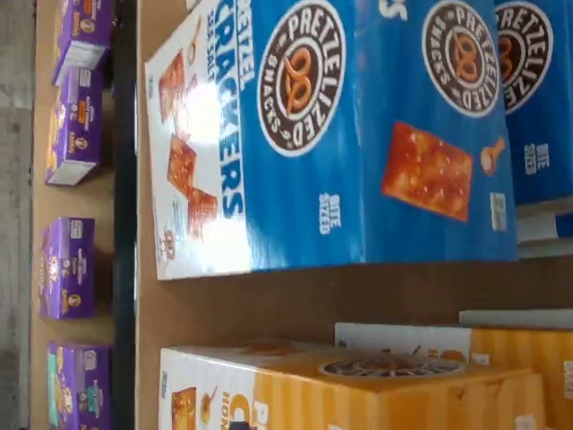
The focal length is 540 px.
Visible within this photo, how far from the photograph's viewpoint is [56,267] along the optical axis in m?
0.75

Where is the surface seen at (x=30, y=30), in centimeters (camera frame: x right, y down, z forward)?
(-49.2, -36.2, 101.5)

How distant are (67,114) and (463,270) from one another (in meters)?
0.58

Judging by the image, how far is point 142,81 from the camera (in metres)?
0.35

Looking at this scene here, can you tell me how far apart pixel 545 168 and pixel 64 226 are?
0.66 meters

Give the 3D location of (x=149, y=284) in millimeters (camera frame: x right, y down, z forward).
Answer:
(-91, 37, 339)

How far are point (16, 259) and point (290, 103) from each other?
0.90 m

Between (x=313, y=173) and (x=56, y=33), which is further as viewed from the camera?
(x=56, y=33)

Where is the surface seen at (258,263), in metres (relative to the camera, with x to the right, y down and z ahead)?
(-0.015, 0.016, 0.223)

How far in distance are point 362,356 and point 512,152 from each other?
4.64 inches

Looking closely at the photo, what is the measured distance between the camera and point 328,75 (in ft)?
0.61

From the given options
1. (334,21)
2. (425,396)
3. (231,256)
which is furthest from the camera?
(231,256)

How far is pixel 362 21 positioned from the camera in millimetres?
174

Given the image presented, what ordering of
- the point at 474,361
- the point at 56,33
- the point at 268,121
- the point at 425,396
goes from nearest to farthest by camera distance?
the point at 425,396
the point at 268,121
the point at 474,361
the point at 56,33

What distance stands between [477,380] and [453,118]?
0.09 m

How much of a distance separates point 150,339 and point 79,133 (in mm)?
524

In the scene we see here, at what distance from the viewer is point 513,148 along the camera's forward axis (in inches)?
9.98

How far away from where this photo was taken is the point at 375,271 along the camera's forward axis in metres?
0.43

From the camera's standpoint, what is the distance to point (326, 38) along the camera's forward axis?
0.19 m

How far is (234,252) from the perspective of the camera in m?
0.24

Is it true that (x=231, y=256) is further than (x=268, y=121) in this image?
Yes

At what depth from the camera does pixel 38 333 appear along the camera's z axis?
893 mm

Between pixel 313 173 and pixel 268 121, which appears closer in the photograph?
pixel 313 173
